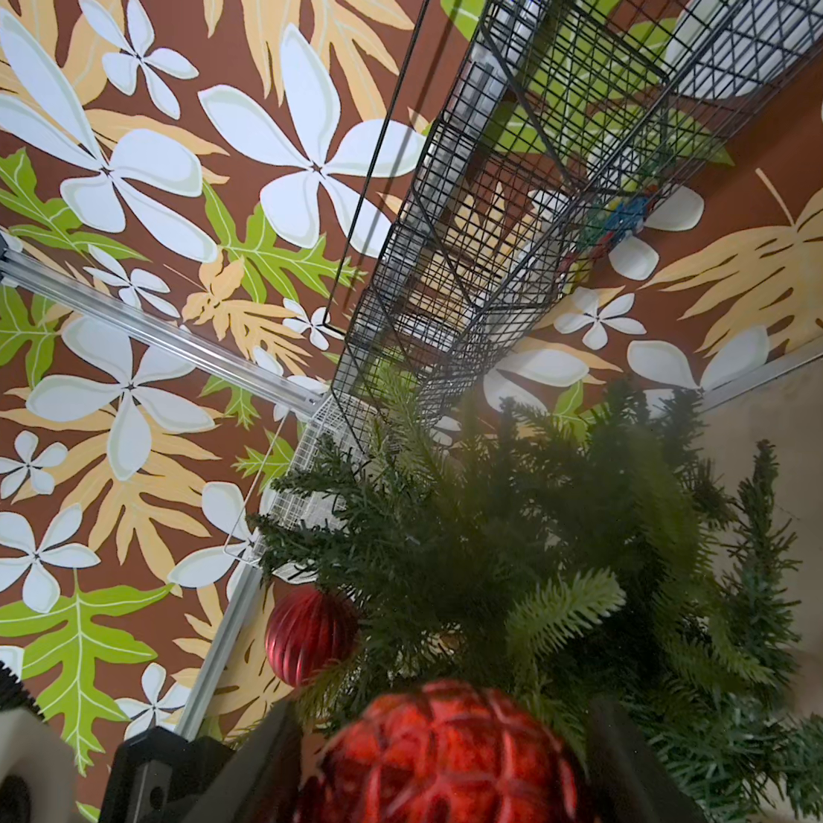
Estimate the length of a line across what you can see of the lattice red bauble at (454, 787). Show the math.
Actual size ≈ 4.1 cm
Opposite edges: (303, 787), (585, 787)
Size in pixels = 585 - 303 = 282 px
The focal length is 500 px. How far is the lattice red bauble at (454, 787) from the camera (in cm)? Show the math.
Depth = focal length × actual size / size in pixels = 500 × 4.1 / 282 = 7.3 cm
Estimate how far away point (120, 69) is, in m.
0.46
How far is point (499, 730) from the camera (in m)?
0.08
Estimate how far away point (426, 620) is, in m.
0.25
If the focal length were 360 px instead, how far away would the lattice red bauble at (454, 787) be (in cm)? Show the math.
Depth = focal length × actual size / size in pixels = 360 × 4.1 / 282 = 5.2 cm
